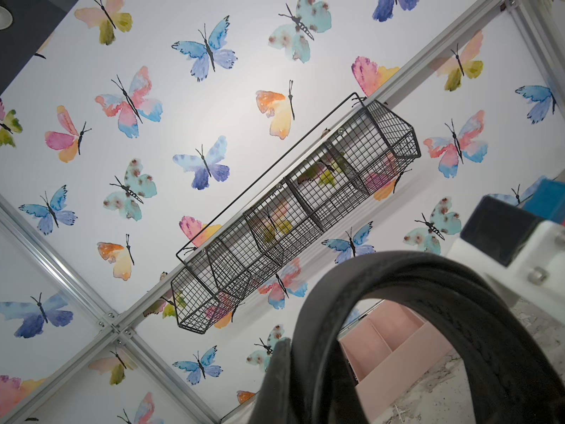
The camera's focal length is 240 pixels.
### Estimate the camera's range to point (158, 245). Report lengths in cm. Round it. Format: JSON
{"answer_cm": 66}

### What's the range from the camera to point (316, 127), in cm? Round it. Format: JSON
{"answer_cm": 55}

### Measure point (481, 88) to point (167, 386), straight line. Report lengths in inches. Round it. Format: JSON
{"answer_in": 42}

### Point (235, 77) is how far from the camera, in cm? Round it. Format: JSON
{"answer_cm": 56}

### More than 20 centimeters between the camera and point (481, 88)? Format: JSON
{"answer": true}

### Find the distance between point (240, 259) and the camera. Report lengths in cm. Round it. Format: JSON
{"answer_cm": 62}

